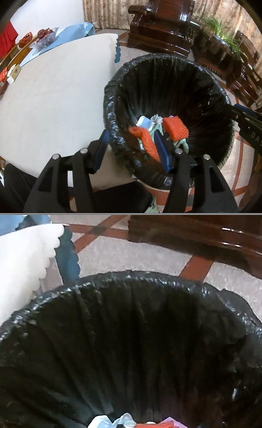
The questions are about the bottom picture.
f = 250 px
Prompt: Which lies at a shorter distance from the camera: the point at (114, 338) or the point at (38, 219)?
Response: Between the point at (114, 338) and the point at (38, 219), the lens is nearest to the point at (114, 338).

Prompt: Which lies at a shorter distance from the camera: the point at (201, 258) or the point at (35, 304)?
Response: Between the point at (201, 258) and the point at (35, 304), the lens is nearest to the point at (35, 304).

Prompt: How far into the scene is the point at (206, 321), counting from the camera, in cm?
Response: From where the picture was taken, the point at (206, 321) is about 26.9 cm away.

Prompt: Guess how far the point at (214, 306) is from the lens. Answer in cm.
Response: The point at (214, 306) sits 25.9 cm from the camera.

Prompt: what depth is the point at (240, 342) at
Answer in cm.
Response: The z-distance from the camera to the point at (240, 342) is 23.5 cm.

